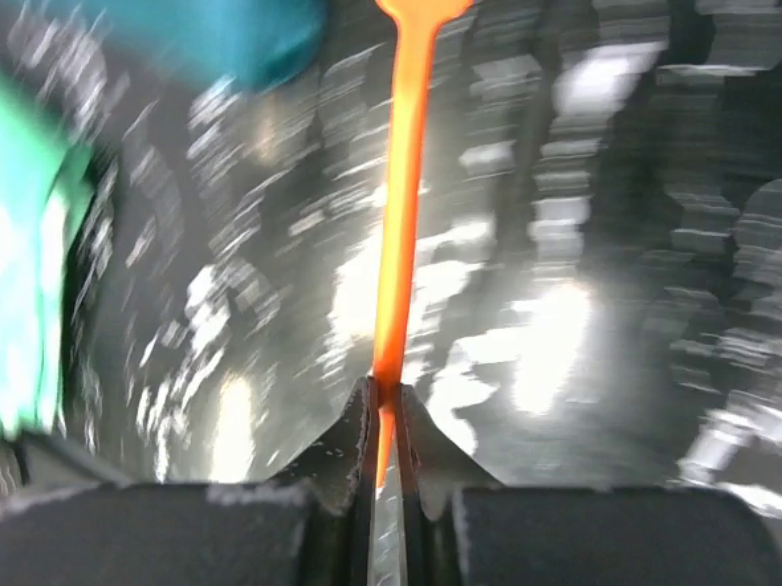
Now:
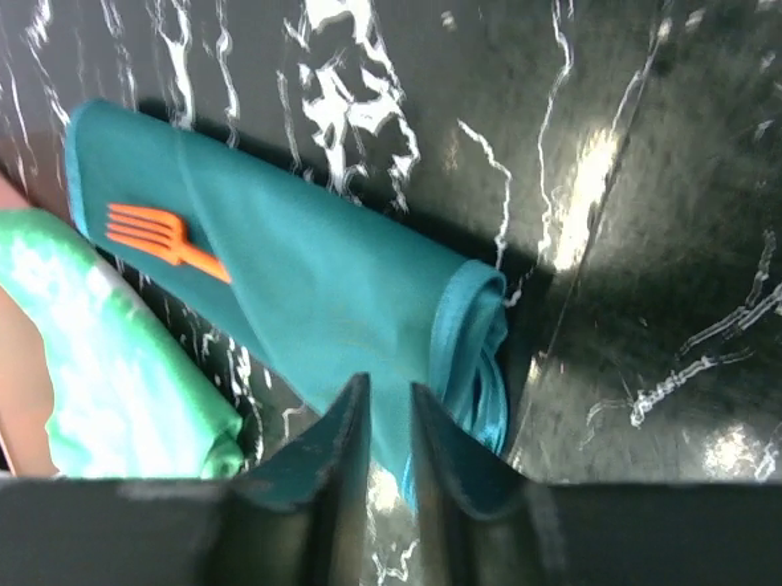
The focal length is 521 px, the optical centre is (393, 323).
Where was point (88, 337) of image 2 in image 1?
out of view
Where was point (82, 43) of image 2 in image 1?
out of view
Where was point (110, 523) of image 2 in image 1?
on the gripper
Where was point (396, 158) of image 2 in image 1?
out of view
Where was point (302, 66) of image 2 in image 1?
out of view
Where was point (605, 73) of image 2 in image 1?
out of view
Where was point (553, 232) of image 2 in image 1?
out of view
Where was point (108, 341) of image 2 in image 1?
out of view
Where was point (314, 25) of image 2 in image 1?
out of view
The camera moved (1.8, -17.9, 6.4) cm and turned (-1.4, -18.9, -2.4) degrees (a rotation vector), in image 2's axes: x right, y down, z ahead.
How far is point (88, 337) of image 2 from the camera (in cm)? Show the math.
In image 1: out of view, so can't triangulate
Estimated depth ≈ 35.9 cm
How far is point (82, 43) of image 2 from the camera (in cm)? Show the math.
In image 1: out of view, so can't triangulate
Estimated depth ≈ 28.2 cm
